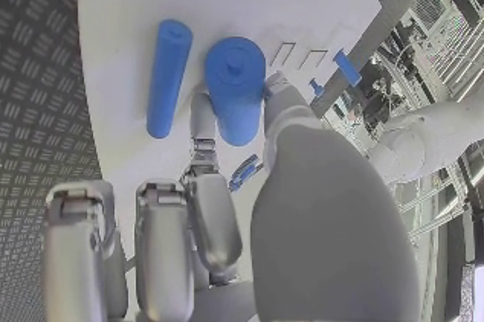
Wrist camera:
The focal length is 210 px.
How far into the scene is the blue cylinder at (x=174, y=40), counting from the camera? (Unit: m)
About 0.071 metres from the camera.

